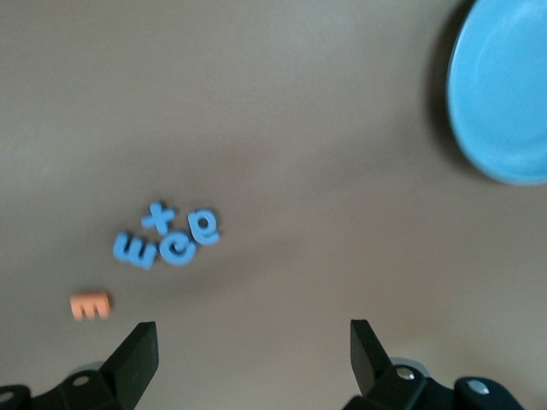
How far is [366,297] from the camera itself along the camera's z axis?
358mm

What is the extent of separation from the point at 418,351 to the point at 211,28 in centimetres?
40.6

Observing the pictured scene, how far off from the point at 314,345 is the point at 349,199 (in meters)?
0.17

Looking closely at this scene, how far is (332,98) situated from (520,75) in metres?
0.17

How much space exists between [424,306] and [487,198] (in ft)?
0.45

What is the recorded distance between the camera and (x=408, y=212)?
13.12 inches

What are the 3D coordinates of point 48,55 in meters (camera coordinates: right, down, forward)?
(-0.175, -0.117, 0.253)

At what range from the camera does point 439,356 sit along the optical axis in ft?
1.31

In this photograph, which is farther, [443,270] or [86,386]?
[443,270]

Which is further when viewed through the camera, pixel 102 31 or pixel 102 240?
pixel 102 240

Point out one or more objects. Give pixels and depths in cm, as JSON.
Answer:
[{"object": "blue letters", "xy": [167, 237], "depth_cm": 30.2}]

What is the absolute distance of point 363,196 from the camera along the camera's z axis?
1.056 ft

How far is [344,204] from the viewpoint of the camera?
32.2 centimetres

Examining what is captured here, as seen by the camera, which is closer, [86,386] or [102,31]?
[86,386]

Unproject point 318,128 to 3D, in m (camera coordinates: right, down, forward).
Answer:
(0.038, -0.070, 0.297)

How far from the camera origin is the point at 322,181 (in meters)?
0.31

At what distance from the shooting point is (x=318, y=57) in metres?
0.28

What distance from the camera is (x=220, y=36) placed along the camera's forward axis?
26.4 centimetres
